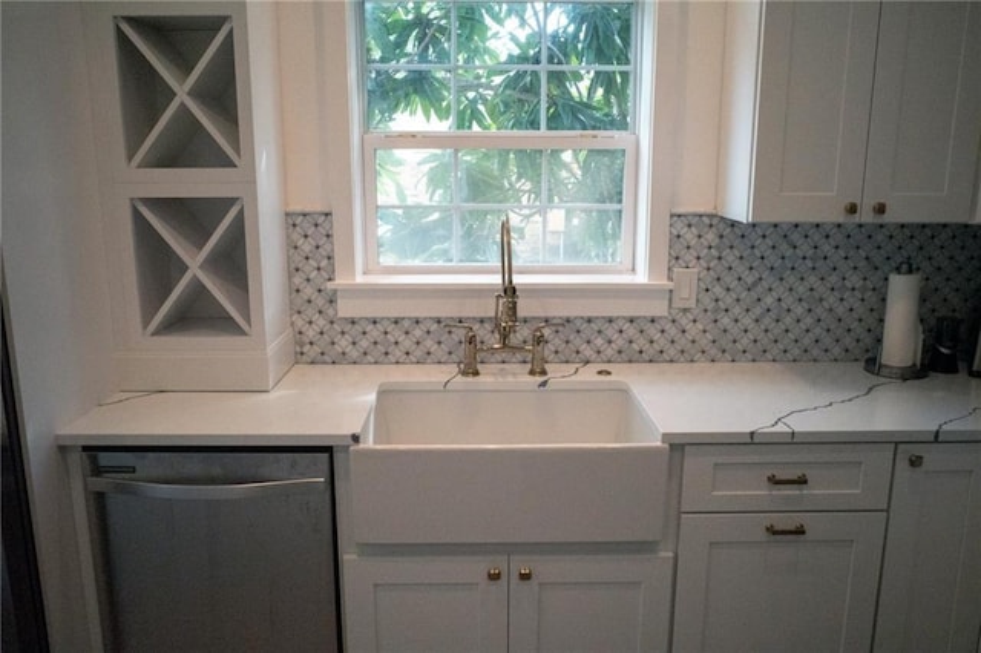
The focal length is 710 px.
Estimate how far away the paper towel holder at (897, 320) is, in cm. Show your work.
Opposite edges: (902, 263), (907, 379)
Actual span ≈ 33.8 cm
Span in the image = √((907 - 902)² + (379 - 263)²) = 116 px
Distance from the camera = focal length × actual span / span in the image = 710 × 33.8 / 116 = 206.9 cm
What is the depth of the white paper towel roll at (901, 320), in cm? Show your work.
Opposite edges: (907, 273), (898, 368)
Actual span ≈ 27.4 cm
Span in the image = √((907 - 898)² + (368 - 273)²) = 95 px
Distance from the camera = focal length × actual span / span in the image = 710 × 27.4 / 95 = 204.8 cm
